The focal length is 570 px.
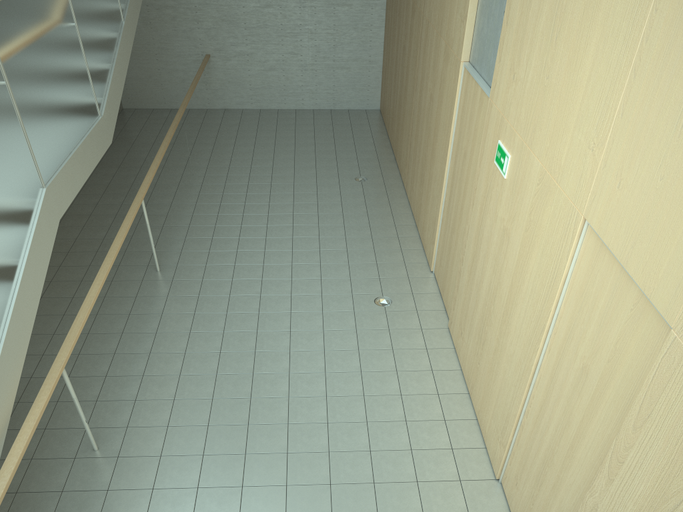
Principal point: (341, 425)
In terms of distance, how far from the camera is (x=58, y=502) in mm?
4024

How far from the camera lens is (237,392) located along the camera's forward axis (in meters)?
4.89

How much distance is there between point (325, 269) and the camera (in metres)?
6.39

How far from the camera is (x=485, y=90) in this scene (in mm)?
4348

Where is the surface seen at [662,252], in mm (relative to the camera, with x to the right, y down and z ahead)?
(1228, -663, 2167)

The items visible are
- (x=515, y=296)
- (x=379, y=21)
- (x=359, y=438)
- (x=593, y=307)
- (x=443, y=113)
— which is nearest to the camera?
(x=593, y=307)

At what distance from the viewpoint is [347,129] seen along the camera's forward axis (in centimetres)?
971

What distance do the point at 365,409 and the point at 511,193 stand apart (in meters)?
1.96

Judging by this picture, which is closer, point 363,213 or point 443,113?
point 443,113

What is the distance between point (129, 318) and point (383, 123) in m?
6.74

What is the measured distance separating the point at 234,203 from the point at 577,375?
5.97 m

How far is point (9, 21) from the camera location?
346 cm

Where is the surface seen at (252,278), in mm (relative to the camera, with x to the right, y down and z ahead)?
(-977, -1616, 6216)

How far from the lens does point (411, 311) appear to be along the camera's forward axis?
19.1 feet

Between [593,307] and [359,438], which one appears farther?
[359,438]

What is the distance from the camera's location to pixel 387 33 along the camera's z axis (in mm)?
9379

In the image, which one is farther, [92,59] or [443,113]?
[443,113]

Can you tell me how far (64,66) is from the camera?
424cm

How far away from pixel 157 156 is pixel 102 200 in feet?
5.22

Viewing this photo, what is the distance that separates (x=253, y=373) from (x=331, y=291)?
1545 mm

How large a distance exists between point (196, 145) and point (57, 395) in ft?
19.7

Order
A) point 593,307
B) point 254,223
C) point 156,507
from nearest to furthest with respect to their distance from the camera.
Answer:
point 593,307, point 156,507, point 254,223

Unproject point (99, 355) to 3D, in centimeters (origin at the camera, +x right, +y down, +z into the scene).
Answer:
(-223, -65, 522)
